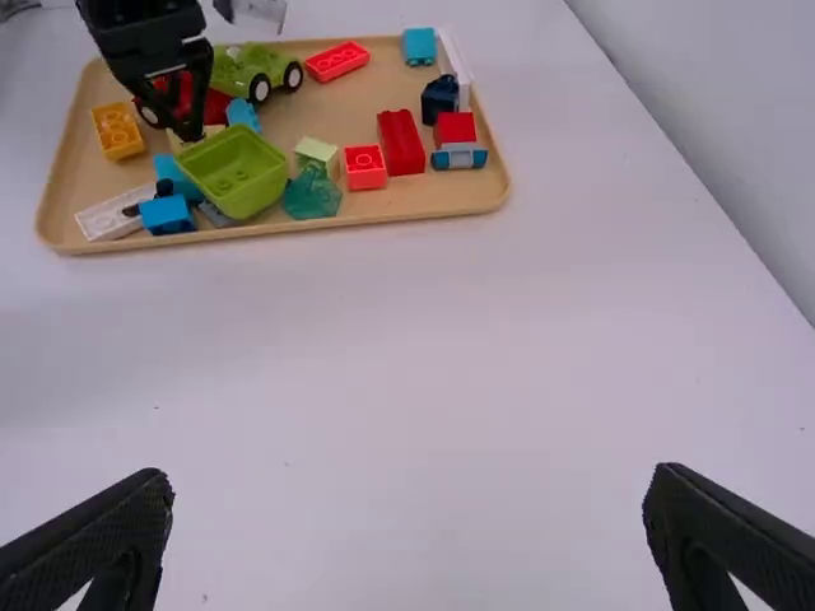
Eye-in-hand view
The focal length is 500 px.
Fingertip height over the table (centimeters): 21
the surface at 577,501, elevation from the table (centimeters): 0
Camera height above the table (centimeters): 30
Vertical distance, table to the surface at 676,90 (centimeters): 2
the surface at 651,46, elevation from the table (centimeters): 3
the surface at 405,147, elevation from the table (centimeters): 2
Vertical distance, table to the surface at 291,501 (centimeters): 0
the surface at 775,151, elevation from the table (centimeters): 5
